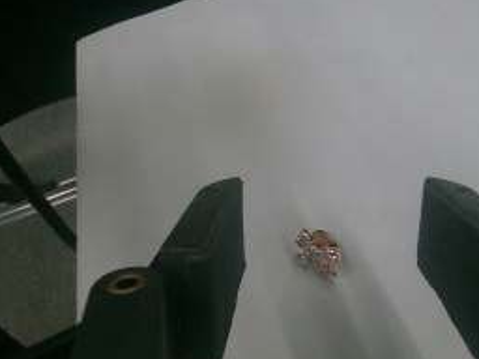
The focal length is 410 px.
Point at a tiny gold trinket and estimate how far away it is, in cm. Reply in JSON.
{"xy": [319, 249], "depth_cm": 13.5}
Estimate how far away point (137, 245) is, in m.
0.153
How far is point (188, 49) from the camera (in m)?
0.231
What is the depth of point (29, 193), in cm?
31.7
